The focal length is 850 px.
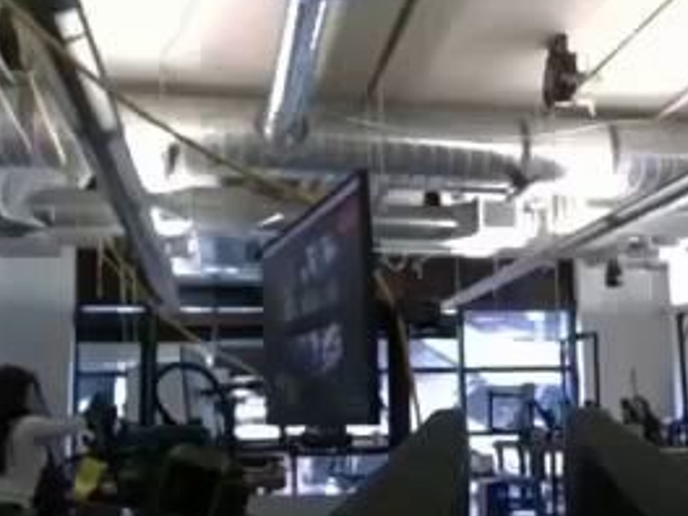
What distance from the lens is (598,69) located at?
3864 mm

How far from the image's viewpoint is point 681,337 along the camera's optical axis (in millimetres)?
4698

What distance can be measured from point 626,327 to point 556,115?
1.378 metres

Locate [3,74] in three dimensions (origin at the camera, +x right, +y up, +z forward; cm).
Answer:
(-139.7, 76.0, 373.8)

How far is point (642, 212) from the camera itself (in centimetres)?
472.4

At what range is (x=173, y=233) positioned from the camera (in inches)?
196.35

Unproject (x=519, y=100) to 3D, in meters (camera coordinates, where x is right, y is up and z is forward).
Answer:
(0.891, 0.789, 4.202)

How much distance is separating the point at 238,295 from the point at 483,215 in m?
1.504

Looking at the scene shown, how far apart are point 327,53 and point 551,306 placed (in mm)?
2070

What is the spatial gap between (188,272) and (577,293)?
7.462ft

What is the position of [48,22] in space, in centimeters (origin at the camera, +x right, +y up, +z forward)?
(-90.2, 72.7, 277.2)

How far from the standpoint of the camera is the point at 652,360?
4735 mm

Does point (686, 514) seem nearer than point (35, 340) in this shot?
Yes

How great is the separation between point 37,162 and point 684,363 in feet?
11.735

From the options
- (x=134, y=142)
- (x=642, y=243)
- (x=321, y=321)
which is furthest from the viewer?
(x=642, y=243)

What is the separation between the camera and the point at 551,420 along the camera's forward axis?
470.8cm

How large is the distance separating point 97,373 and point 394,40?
101.50 inches

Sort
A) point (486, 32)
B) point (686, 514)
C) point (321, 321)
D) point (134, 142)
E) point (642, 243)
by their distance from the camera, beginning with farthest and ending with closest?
point (642, 243)
point (134, 142)
point (486, 32)
point (321, 321)
point (686, 514)

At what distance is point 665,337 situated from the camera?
15.676 ft

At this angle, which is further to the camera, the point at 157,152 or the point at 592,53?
the point at 157,152

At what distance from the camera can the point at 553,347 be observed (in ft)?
15.893

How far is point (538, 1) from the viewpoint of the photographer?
11.089 ft

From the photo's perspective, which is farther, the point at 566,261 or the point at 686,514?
the point at 566,261
